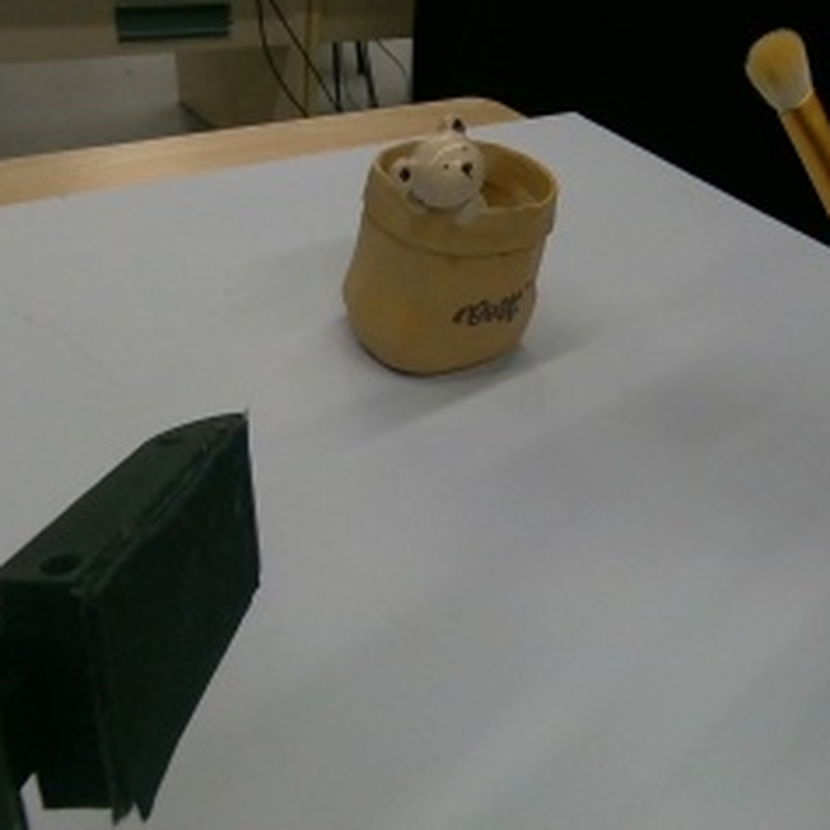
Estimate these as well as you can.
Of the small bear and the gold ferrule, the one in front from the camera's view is the gold ferrule.
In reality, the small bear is 3 cm wide.
